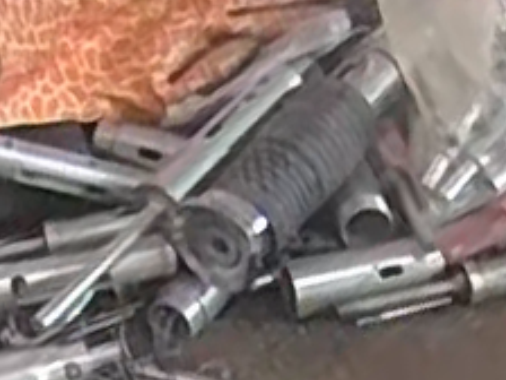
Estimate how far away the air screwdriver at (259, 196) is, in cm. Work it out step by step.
Edges: (395, 63), (148, 316)
Actual size across the line of sight ≈ 15.7 cm
Size in the image = √((395 − 148)² + (316 − 63)²) = 354 px
Focal length ≈ 1270 px
Distance from the camera = focal length × actual size / size in the image = 1270 × 15.7 / 354 = 56.3 cm
